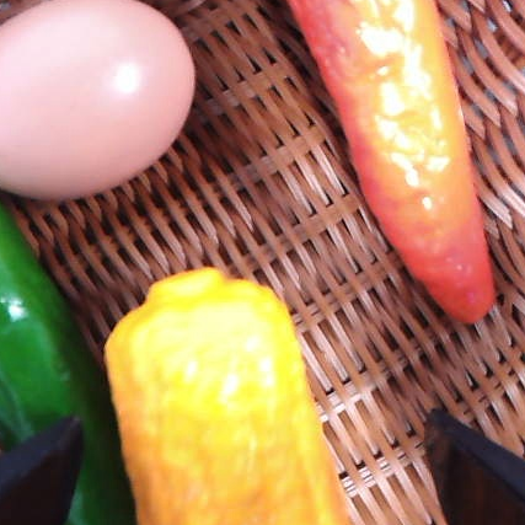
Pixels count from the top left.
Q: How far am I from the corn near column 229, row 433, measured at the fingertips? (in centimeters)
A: Estimated at 2 centimetres.
